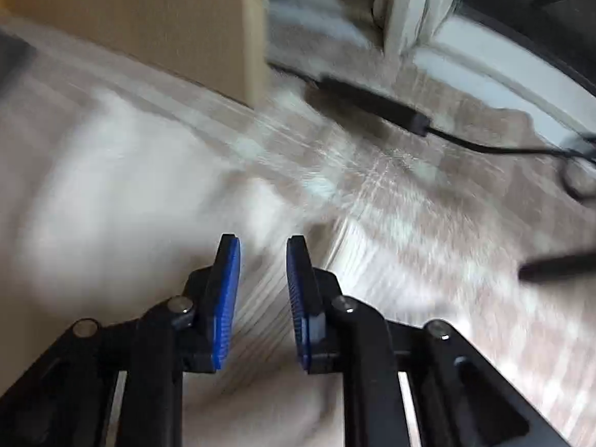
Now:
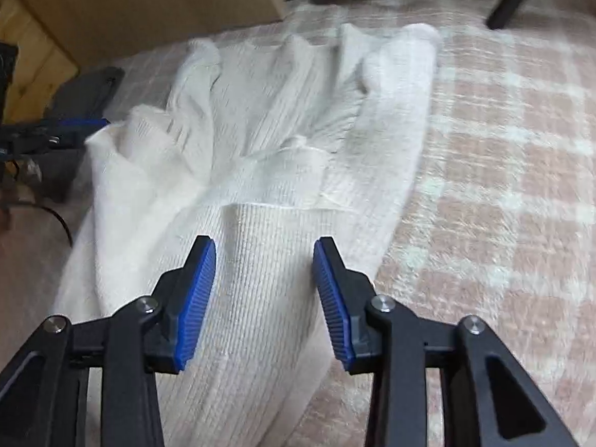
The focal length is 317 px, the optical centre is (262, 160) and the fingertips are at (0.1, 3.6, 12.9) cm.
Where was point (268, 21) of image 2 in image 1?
[228, 95]
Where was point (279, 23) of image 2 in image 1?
[244, 107]
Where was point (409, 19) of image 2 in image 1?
[435, 222]
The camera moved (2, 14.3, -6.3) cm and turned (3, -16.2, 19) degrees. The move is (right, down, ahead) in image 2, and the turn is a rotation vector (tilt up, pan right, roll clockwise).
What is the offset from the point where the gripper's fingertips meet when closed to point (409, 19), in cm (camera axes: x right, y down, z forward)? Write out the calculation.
Match in image 1: (435, 222)
Lens distortion: too large to triangulate
Depth: about 21.5 cm
Right of the camera: about 11.7 cm
Down from the camera: about -11.3 cm
Offset = (right, down, depth) - fingertips = (11.7, -11.3, 21.5) - (0.1, 3.6, 12.9) = (11.6, -14.9, 8.6) cm
If I closed now, would that point be between the fingertips? no
